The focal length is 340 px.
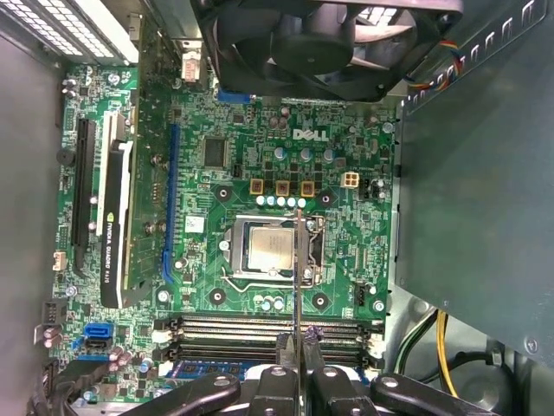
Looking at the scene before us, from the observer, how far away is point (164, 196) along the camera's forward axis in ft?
0.752

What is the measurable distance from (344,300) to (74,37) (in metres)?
0.252

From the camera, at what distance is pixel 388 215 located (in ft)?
0.840

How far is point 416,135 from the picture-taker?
0.241 metres

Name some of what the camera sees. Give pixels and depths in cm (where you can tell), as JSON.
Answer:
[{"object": "ram", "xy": [296, 269]}, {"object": "processor socket", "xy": [269, 247], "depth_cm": 24.7}, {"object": "large fan", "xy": [320, 39], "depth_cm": 14.0}, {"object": "graphics card", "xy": [117, 217], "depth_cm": 17.9}]

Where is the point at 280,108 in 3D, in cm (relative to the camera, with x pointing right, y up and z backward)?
(0.4, 7.7, -25.3)

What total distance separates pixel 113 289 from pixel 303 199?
0.133 meters

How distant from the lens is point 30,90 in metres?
0.221

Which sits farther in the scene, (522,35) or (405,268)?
(405,268)

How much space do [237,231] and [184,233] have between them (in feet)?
0.129

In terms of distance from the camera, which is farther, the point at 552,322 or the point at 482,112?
the point at 482,112

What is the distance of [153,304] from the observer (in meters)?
0.249

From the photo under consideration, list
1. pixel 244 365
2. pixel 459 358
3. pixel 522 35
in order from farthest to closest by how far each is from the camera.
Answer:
pixel 459 358, pixel 244 365, pixel 522 35

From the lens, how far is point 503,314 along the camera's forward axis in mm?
142

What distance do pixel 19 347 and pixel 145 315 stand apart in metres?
0.078

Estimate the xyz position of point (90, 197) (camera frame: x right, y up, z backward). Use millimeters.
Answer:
(-130, 11, -239)

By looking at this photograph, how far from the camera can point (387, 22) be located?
16.1 cm

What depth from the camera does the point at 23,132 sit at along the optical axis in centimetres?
21.7
